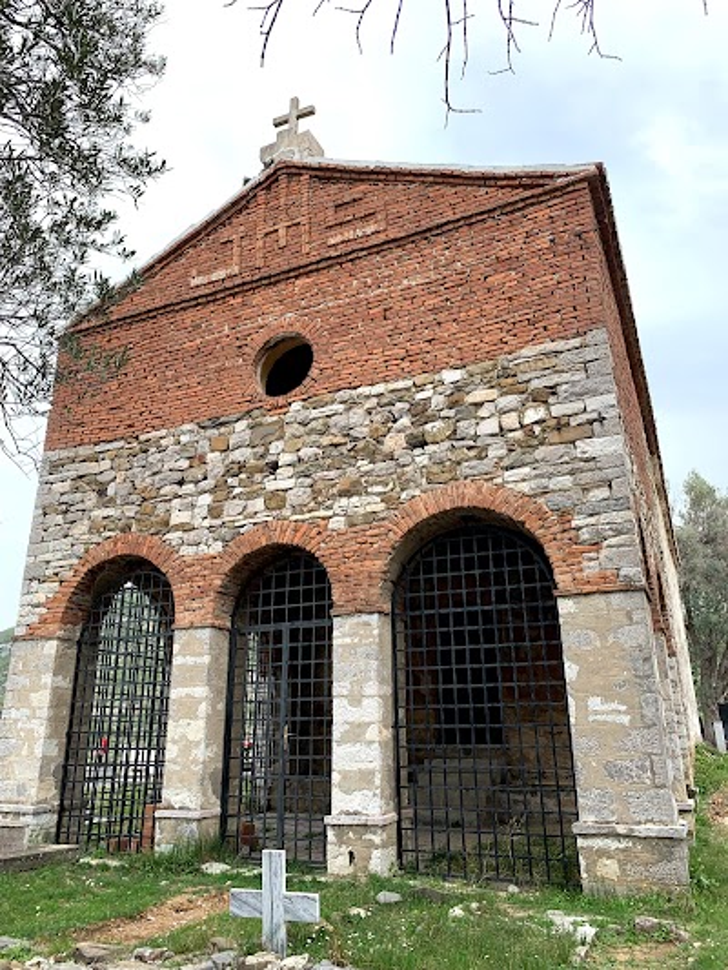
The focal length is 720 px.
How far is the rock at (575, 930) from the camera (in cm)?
500.4
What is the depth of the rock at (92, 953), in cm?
472.3
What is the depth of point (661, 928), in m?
4.930
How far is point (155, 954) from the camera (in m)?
4.645
